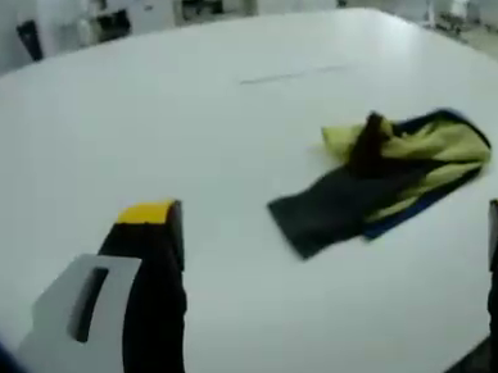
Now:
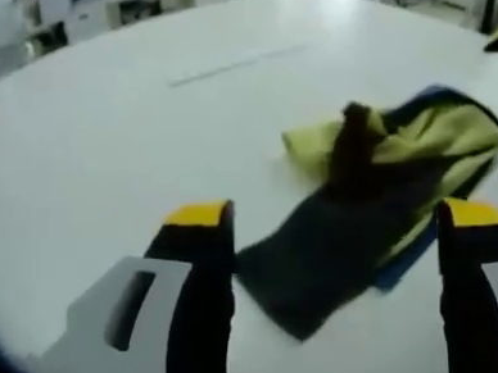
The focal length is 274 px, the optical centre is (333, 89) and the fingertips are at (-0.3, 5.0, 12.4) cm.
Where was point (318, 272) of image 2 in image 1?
[327, 218]
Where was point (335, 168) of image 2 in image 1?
[354, 155]
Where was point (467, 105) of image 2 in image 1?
[461, 124]
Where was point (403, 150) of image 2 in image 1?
[403, 149]
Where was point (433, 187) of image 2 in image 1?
[419, 179]
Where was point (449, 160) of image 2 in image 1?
[437, 163]
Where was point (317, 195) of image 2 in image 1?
[338, 170]
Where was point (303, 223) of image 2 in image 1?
[324, 187]
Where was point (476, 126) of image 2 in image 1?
[466, 141]
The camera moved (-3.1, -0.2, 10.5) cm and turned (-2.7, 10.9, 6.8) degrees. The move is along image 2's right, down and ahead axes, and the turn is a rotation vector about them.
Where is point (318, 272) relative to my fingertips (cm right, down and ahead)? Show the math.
Same point in image 1: (327, 218)
Lens distortion: too large to triangulate
Depth by eye ≈ 15.9 cm
Right of the camera ≈ -1.0 cm
Down from the camera ≈ 12.7 cm
Offset = (right, down, depth) - fingertips = (-1.0, 12.7, 15.9) - (-0.3, 5.0, 12.4) = (-0.7, 7.7, 3.5) cm
Between the fingers? no
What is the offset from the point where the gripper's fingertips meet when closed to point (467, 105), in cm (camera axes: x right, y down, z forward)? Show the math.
Same point in image 1: (461, 124)
Lens distortion: significant, but it mostly cancels in the depth
With the camera's turn undone = (461, 124) rotated by (2.7, -10.9, -6.8) degrees = (404, 98)
Parallax in x = 404 - 467 = -63 px
Pixels from centre = 404 - 333 = 71 px
Depth = (focal length × move right - pixels from centre × move ahead) / parallax = (274 × (-3.1) - 71 × 10.5) / (-63) = (-849.4 - 745.5) / (-63) = -1594.9 / (-63) = 25.3 cm
Right of the camera ≈ 13.5 cm
Down from the camera ≈ 1.6 cm
Offset = (right, down, depth) - fingertips = (13.5, 1.6, 25.3) - (-0.3, 5.0, 12.4) = (13.8, -3.4, 12.9) cm
Between the fingers? no
